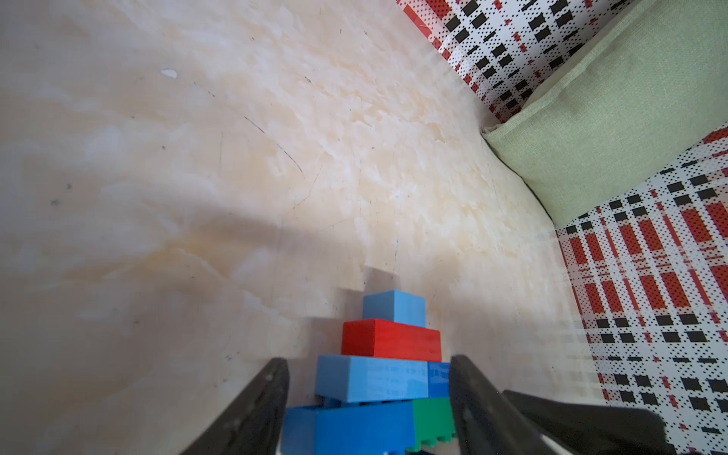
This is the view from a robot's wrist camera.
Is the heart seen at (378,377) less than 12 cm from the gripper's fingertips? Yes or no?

yes

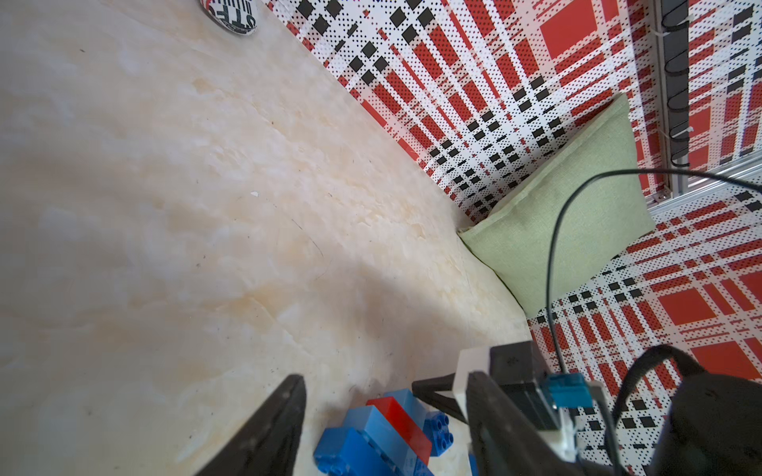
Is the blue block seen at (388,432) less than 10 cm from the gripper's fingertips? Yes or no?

no

